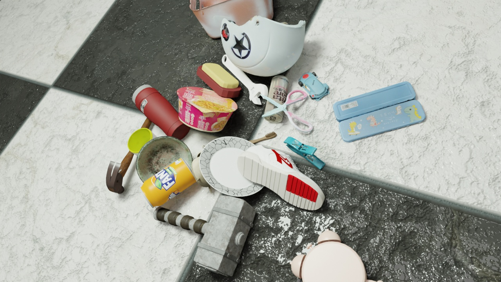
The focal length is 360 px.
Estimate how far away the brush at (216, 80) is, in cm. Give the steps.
Opposite edges: (201, 65), (238, 96)
Physical size across the view ≈ 15.2 cm
Apparent size = √((238 − 201)² + (96 − 65)²) = 48 px
Distance from the camera = focal length × physical size / apparent size = 360 × 15.2 / 48 = 114.0 cm
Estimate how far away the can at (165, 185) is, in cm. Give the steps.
Opposite edges: (146, 198), (190, 168)
Physical size across the view ≈ 14.5 cm
Apparent size = √((190 − 146)² + (198 − 168)²) = 53 px
Distance from the camera = focal length × physical size / apparent size = 360 × 14.5 / 53 = 98.5 cm
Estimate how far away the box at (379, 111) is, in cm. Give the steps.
Opposite edges: (338, 127), (421, 104)
Physical size across the view ≈ 22.0 cm
Apparent size = √((421 − 338)² + (127 − 104)²) = 86 px
Distance from the camera = focal length × physical size / apparent size = 360 × 22.0 / 86 = 92.1 cm
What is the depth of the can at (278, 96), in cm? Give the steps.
Opposite edges: (280, 75), (272, 122)
Physical size across the view ≈ 14.0 cm
Apparent size = √((280 − 272)² + (122 − 75)²) = 48 px
Distance from the camera = focal length × physical size / apparent size = 360 × 14.0 / 48 = 105.0 cm
